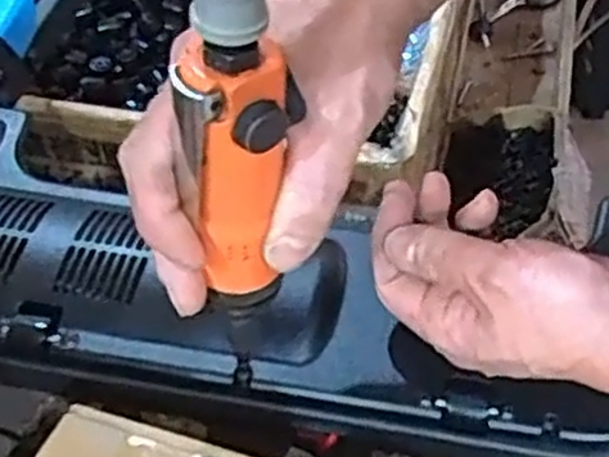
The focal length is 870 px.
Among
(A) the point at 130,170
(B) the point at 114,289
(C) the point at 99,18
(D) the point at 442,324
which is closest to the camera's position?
(A) the point at 130,170

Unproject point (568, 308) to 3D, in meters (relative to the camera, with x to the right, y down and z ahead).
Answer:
(0.120, 0.037, 0.391)

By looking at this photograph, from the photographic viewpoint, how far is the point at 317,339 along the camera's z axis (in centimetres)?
47.5

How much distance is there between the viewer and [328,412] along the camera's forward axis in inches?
18.40

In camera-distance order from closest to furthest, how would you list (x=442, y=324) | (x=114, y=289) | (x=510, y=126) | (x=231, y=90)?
(x=231, y=90)
(x=442, y=324)
(x=114, y=289)
(x=510, y=126)

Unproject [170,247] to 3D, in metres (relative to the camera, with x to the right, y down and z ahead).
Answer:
(-0.050, 0.007, 0.341)

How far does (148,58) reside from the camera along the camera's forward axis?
0.924 m

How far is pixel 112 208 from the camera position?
53.6 cm

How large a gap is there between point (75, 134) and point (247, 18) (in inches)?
17.16

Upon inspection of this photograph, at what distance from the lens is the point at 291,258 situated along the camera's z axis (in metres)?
0.357

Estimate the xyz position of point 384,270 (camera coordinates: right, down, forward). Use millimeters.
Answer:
(42, 22, 457)

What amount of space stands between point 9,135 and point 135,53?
36.4 centimetres

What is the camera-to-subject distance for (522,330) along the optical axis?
0.403 meters

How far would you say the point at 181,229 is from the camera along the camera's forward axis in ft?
1.119

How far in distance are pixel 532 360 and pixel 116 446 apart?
0.649 ft

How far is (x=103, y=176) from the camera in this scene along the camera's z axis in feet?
2.348

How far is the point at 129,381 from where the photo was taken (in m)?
0.489

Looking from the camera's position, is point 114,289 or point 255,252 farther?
point 114,289

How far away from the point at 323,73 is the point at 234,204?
0.203ft

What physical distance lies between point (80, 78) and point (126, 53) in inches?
2.11

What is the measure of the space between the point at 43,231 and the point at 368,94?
0.829ft

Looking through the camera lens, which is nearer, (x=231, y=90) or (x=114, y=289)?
(x=231, y=90)

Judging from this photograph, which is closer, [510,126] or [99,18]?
[510,126]
